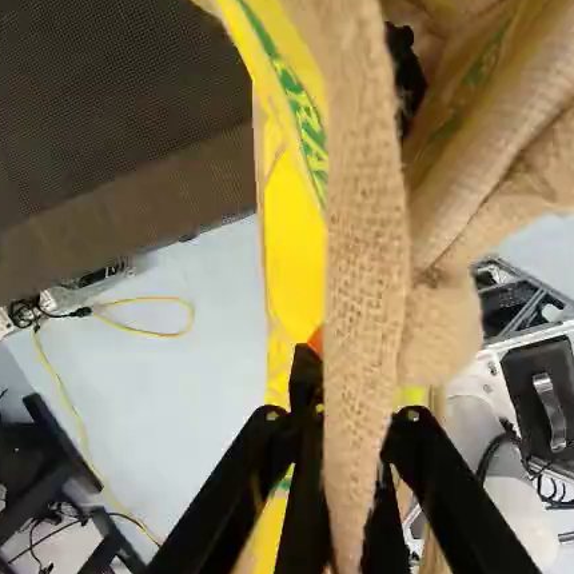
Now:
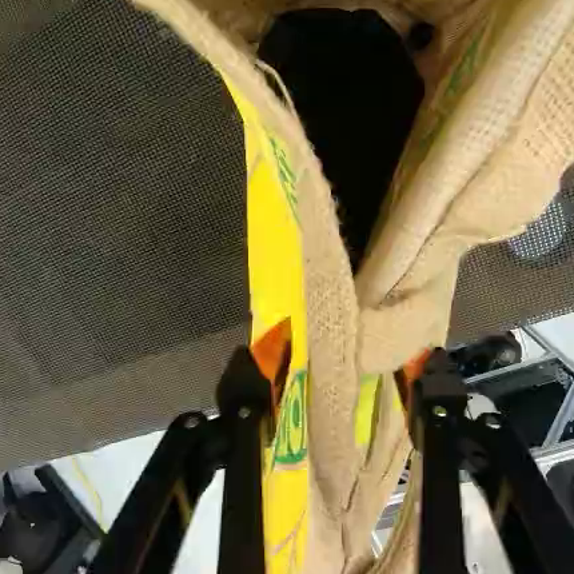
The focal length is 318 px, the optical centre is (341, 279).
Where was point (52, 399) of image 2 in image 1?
[26, 230]
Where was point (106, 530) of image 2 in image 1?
[90, 465]
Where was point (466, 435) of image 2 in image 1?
on the gripper
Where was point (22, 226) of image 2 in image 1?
[9, 49]
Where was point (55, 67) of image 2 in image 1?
out of view
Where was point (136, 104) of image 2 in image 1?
out of view
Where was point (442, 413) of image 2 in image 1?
on the gripper
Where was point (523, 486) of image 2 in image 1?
on the gripper
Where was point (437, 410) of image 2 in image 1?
on the gripper
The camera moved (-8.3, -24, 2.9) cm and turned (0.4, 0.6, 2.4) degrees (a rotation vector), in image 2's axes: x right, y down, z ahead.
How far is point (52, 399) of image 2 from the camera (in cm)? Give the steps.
In image 1: (26, 230)
Lens distortion: too large to triangulate
Estimated depth ≈ 47.9 cm
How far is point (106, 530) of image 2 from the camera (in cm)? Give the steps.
In image 1: (90, 465)
Lens distortion: too large to triangulate
Estimated depth ≈ 155.3 cm
